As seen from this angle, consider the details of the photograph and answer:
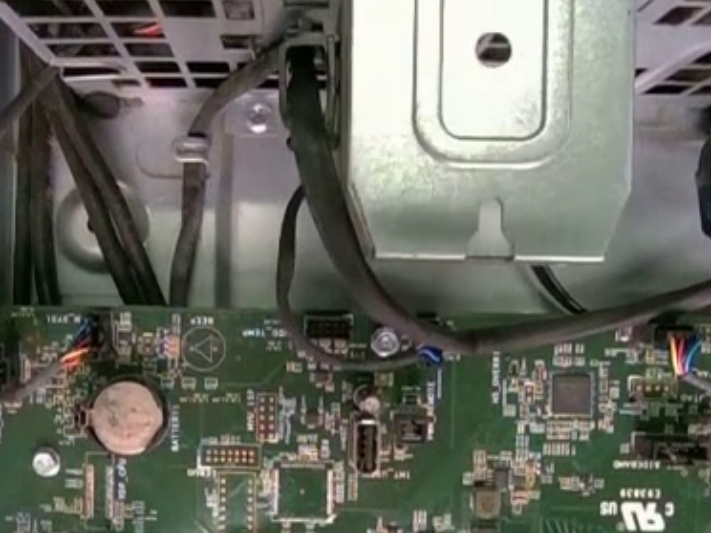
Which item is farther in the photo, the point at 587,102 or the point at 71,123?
the point at 71,123

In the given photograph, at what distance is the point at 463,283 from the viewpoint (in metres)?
0.226

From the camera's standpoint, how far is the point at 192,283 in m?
0.223

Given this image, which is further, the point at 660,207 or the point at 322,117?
the point at 660,207

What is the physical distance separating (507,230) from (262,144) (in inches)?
4.40

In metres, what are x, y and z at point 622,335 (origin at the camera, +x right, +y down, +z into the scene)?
(0.073, 0.019, 0.216)

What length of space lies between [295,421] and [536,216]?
103 mm

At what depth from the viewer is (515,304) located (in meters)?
0.227

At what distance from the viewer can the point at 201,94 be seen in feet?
0.725

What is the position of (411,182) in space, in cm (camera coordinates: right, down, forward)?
(0.9, -1.4, 13.0)

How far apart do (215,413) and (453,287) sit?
7.8 cm

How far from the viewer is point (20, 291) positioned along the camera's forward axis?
21.3 cm

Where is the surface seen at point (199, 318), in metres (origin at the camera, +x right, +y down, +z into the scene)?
(-0.043, 0.014, 0.208)

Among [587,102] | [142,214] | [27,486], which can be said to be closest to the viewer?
[587,102]

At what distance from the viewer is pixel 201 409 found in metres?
0.206

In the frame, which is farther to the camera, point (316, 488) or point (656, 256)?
point (656, 256)

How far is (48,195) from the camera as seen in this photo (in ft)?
0.725

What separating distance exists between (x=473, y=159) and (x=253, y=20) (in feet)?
0.212

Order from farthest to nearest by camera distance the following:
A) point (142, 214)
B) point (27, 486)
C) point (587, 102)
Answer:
point (142, 214)
point (27, 486)
point (587, 102)

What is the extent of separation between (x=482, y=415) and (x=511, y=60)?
110mm

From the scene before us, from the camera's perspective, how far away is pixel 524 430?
213mm

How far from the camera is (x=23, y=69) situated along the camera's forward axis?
0.212 m
